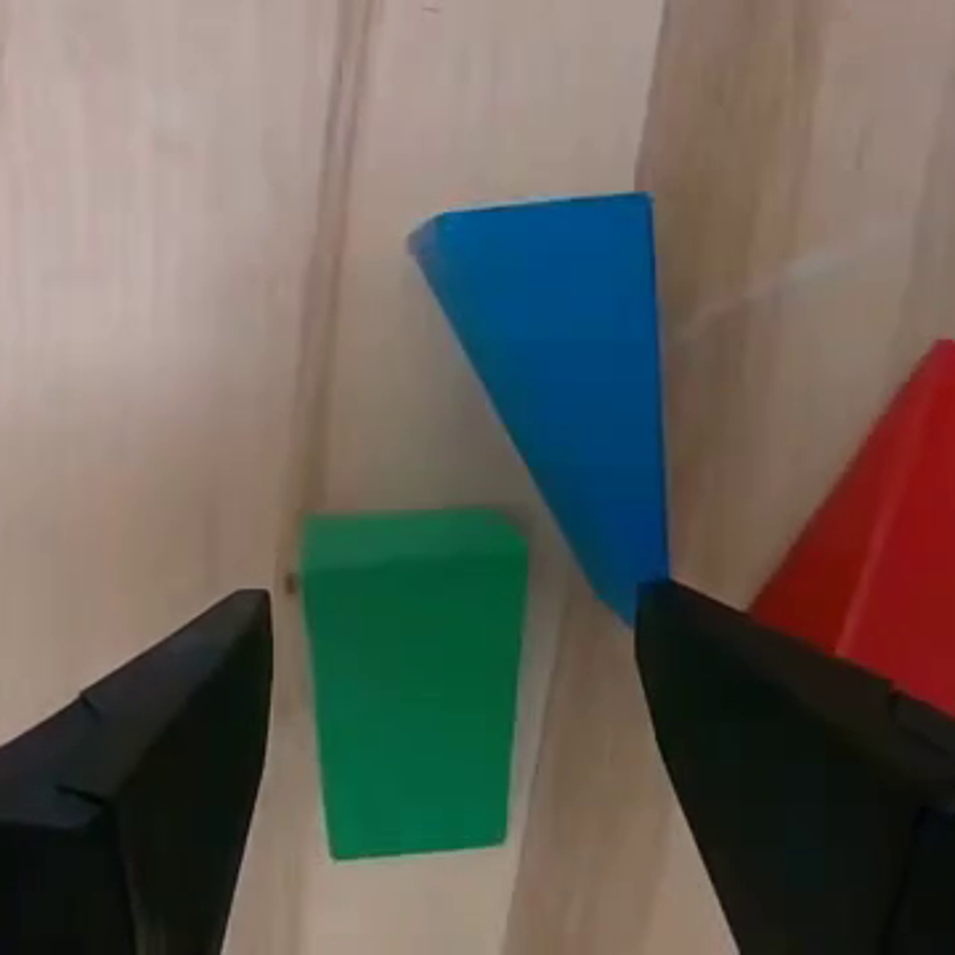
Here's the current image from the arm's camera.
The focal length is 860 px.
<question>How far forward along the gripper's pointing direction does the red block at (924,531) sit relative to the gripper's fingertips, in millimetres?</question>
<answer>Close to 22 millimetres.</answer>
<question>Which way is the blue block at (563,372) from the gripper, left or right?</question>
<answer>Right, that's it.</answer>
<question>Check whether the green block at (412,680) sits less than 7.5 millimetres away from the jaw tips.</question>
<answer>No.</answer>
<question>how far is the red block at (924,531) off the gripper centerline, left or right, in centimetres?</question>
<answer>It's 7.4 centimetres right.</answer>
